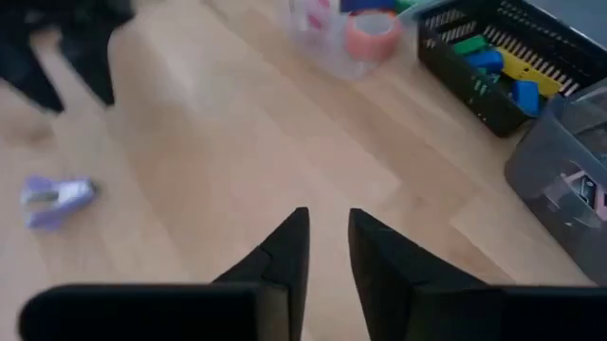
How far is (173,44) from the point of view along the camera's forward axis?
39.5 centimetres

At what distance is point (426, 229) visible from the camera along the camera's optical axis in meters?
0.251

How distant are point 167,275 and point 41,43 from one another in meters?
0.392

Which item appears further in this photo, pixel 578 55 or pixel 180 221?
pixel 578 55

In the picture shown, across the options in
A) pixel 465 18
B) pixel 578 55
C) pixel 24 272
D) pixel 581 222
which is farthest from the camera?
pixel 465 18

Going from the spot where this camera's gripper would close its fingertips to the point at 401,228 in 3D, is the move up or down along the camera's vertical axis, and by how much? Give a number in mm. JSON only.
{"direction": "down", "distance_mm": 31}

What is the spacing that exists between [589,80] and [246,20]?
1.263ft

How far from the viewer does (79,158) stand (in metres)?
0.311

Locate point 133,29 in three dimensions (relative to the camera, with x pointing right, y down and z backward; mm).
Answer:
(-231, -190, -417)

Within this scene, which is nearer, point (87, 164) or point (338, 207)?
point (338, 207)

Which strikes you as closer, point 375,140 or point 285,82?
point 375,140

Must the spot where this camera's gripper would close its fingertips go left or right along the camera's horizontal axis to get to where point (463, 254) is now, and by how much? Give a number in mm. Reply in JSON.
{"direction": "right", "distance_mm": 114}

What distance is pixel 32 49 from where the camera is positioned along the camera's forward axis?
0.747ft

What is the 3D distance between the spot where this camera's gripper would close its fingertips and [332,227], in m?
0.152

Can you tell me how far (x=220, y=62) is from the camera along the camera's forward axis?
14.62 inches

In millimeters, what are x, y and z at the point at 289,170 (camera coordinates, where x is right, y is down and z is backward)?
(-12, 1, -289)

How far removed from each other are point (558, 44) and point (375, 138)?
207mm

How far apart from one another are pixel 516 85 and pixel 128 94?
0.410 m

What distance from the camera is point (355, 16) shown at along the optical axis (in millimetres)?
354

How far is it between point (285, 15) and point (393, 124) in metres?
0.223

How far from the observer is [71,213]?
279 millimetres

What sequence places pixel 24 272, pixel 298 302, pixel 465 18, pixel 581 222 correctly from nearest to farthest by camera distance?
1. pixel 298 302
2. pixel 581 222
3. pixel 24 272
4. pixel 465 18

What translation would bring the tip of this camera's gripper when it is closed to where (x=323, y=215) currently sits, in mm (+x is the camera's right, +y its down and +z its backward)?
(7, 21, -154)

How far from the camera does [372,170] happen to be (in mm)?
284

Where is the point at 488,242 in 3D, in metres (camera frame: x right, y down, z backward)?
(0.148, 0.058, -0.243)

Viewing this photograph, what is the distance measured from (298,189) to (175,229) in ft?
0.364

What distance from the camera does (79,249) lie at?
261 millimetres
